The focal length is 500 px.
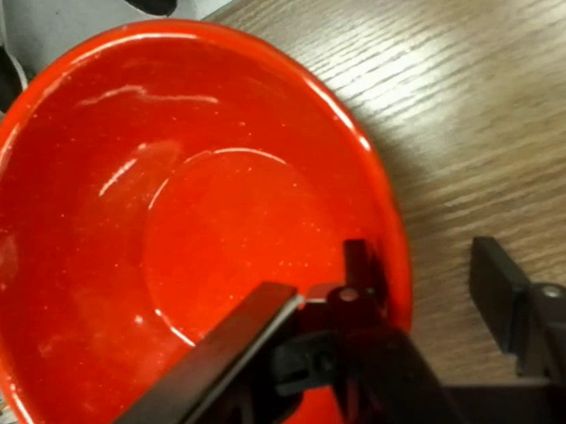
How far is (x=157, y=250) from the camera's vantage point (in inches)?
8.94

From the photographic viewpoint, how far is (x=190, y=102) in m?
0.192

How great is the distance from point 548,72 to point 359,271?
9.2 cm

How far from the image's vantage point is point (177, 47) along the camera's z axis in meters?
0.161

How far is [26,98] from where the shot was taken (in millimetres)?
184

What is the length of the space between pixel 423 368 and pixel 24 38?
1187 millimetres

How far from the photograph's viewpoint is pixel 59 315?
0.219 m

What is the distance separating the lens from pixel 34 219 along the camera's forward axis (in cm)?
21.1

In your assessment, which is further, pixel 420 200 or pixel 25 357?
pixel 25 357

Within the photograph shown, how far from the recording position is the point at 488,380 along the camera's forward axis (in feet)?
0.554

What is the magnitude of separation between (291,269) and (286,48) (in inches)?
3.40

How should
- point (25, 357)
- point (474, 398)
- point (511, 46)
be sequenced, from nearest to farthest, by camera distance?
point (474, 398) → point (511, 46) → point (25, 357)

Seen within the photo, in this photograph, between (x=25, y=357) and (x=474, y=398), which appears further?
(x=25, y=357)

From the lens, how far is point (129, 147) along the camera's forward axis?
8.37 inches

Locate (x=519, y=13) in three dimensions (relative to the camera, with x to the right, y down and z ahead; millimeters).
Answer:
(78, -66, 158)

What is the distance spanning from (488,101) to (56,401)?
19.7cm

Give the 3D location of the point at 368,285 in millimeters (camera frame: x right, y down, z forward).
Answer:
(22, 19, 127)

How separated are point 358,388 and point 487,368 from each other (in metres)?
0.093

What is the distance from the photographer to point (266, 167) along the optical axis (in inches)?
7.89

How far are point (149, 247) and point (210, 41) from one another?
108mm

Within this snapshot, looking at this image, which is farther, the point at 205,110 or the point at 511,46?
the point at 205,110

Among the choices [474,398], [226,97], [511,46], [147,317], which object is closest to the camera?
[474,398]

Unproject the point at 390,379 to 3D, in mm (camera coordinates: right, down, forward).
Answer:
(19, 29, 85)
